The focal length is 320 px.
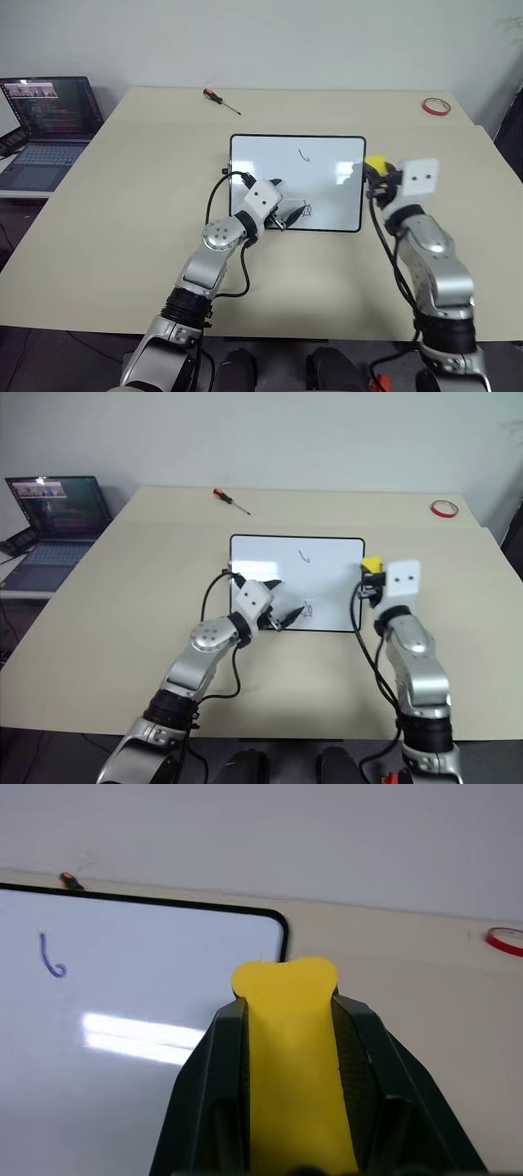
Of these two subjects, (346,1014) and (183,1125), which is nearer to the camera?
(183,1125)

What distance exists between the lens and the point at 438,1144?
0.186ft

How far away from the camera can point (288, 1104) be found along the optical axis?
0.296 ft

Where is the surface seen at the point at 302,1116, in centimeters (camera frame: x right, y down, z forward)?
(1.2, 3.8, 8.9)

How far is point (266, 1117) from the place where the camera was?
8.9 centimetres

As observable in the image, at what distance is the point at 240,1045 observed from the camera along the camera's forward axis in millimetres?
70

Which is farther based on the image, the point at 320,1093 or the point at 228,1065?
the point at 320,1093

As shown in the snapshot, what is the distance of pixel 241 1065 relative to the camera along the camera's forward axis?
67 mm

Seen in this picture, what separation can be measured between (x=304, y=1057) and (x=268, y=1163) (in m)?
0.030

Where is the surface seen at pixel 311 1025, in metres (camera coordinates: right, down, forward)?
(0.016, 0.014, 0.097)

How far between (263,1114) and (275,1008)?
31mm

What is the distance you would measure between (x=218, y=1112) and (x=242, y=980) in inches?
2.05

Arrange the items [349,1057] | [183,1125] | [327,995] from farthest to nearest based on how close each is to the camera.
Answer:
1. [327,995]
2. [349,1057]
3. [183,1125]

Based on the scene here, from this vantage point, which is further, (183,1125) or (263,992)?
(263,992)

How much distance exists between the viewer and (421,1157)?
61mm

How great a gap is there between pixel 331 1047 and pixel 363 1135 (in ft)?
0.092

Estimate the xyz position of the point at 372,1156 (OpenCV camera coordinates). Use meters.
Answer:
(0.025, 0.039, 0.069)

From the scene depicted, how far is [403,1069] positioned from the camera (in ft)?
0.217

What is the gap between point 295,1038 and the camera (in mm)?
96

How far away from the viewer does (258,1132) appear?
0.088 m

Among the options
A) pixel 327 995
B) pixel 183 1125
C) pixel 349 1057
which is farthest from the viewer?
pixel 327 995
